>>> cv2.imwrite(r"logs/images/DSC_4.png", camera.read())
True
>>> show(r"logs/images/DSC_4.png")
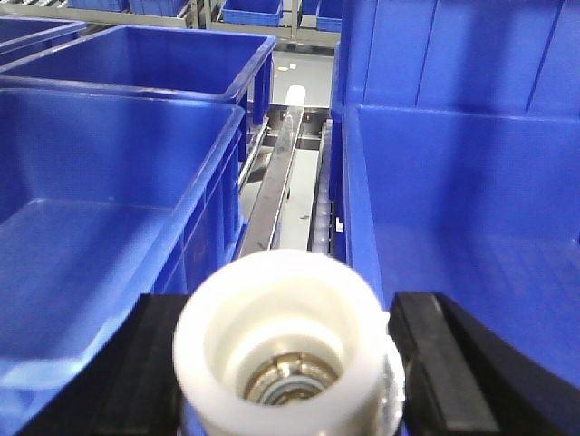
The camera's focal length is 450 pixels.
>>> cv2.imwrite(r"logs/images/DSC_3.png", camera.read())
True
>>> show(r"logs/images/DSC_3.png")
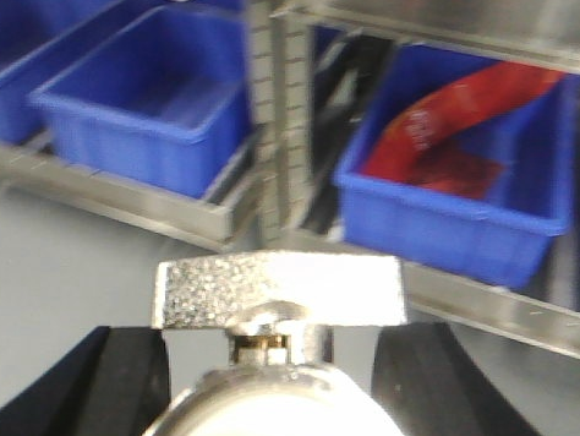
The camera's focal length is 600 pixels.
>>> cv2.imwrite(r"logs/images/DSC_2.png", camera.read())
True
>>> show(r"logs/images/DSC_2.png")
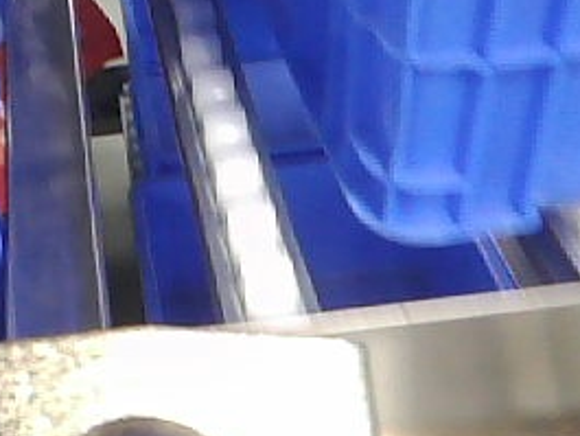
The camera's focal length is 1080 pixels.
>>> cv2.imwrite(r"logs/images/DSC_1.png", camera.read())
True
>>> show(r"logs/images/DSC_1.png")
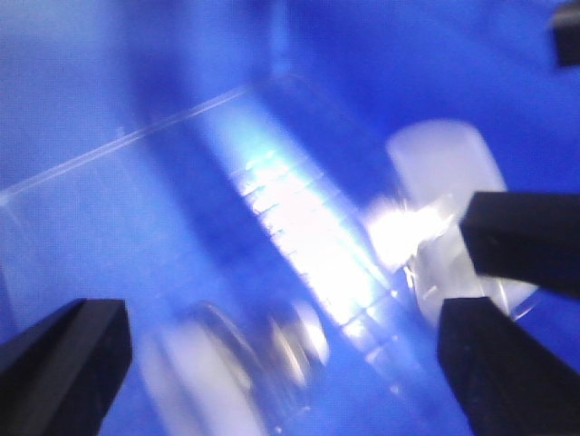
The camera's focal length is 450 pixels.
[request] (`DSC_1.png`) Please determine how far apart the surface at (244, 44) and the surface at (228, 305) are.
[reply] 219 mm
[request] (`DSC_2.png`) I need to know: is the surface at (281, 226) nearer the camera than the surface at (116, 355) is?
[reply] No
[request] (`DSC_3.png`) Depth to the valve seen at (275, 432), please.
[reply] 94 mm
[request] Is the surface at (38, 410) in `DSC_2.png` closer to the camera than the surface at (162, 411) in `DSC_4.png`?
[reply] No
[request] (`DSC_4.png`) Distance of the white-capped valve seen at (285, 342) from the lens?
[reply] 108 mm
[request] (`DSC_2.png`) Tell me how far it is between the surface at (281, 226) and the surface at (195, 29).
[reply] 178 mm
